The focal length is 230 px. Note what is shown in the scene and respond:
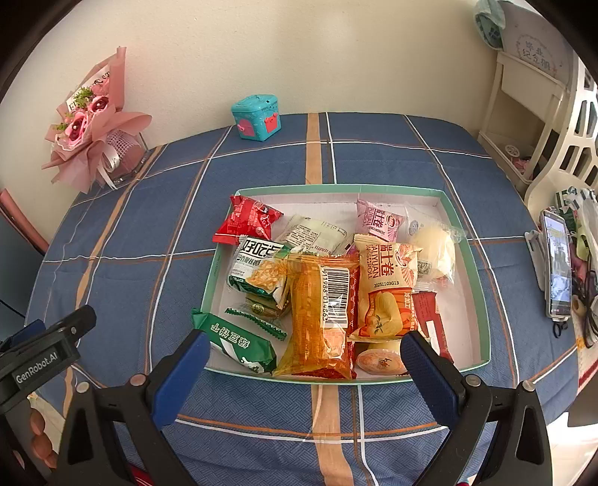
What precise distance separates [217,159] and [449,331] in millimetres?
469

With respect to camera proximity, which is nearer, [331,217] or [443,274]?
[443,274]

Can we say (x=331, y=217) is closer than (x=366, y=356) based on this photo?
No

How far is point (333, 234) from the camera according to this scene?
253 millimetres

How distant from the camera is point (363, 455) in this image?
0.496 feet

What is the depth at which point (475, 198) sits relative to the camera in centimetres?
29.3

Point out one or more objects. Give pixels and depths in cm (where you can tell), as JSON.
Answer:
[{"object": "pink packet", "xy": [378, 221], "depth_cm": 23.4}, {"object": "stand", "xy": [536, 259]}, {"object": "barcode", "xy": [336, 298], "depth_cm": 16.8}, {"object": "red packet", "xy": [249, 219], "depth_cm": 24.3}, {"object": "green packet", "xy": [239, 342], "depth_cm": 18.0}, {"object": "white shelf", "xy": [528, 86]}]

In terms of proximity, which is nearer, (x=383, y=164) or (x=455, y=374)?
(x=455, y=374)

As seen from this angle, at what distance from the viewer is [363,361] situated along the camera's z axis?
183 millimetres

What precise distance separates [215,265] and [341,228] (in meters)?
0.15

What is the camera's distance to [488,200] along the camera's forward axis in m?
0.29

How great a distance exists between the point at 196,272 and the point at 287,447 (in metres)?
0.23

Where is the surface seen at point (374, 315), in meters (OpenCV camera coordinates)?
(0.056, 0.041, 0.171)

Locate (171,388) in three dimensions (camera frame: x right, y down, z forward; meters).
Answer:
(-0.047, 0.045, 0.064)

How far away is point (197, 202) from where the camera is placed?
34.0 cm

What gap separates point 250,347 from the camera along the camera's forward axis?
178 mm

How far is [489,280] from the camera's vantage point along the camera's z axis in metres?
0.22

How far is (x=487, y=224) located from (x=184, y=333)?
44.6 cm
